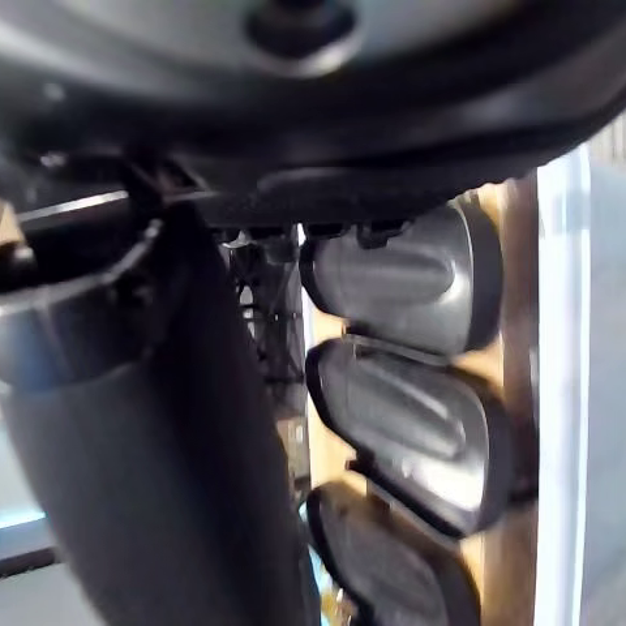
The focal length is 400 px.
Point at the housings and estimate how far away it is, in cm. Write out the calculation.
Pixel: (401, 417)
Edges: (317, 345), (508, 494)
Apparent size = √((508 − 317)² + (494 − 345)²) = 242 px
Actual size ≈ 23.8 cm
Depth = focal length × actual size ÷ apparent size = 400 × 23.8 ÷ 242 = 39.3 cm
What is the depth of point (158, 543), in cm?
6.1
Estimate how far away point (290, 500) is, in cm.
8.7
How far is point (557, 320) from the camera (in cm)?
28.2
